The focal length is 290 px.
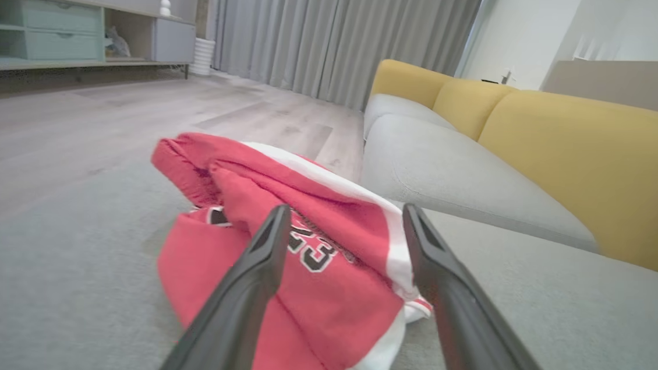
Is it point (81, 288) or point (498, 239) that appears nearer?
point (81, 288)

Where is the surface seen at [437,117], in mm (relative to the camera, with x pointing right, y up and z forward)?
(753, 468, 1943)

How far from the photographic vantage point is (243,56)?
345.4cm

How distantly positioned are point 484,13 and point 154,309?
364.9cm

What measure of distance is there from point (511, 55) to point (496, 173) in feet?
5.734

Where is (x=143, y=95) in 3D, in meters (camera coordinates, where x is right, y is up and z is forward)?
(-1.194, 0.578, 1.884)

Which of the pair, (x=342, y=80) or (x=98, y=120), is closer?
(x=98, y=120)

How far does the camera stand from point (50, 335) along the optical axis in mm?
172

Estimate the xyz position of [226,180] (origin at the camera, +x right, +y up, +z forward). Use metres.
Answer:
(-0.064, 0.002, 0.184)

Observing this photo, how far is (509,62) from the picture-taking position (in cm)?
206.0

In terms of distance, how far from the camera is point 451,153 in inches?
36.37

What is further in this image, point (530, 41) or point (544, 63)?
point (530, 41)

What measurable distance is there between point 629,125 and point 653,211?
27.4cm

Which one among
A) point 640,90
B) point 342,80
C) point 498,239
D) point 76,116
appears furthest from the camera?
point 342,80

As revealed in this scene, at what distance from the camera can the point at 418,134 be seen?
1094 millimetres

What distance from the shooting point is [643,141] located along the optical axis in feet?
2.154

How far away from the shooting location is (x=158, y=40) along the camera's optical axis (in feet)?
7.025

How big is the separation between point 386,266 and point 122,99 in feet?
6.780

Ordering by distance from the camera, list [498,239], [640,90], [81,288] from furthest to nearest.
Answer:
[640,90] > [498,239] > [81,288]

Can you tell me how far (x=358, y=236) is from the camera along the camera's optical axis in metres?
0.171

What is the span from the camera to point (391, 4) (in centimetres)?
310.6

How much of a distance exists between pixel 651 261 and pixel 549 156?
0.483 metres

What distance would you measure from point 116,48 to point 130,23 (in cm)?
23.0
